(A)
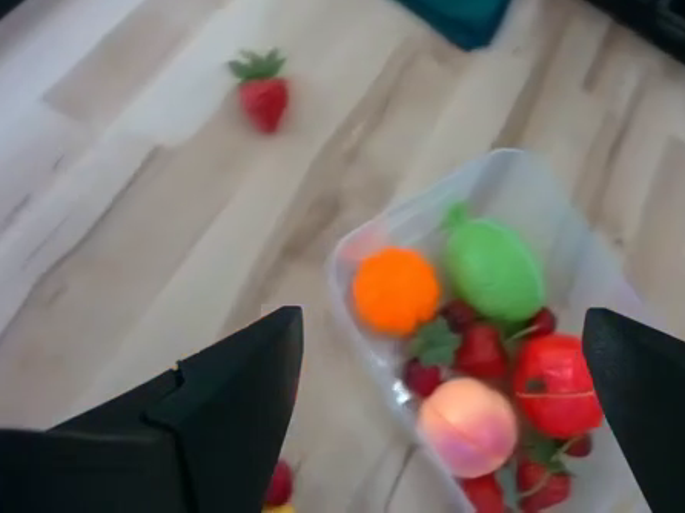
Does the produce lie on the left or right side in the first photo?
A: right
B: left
A
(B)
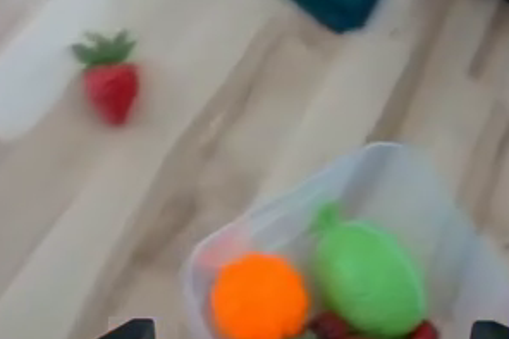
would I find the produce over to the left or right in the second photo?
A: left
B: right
B
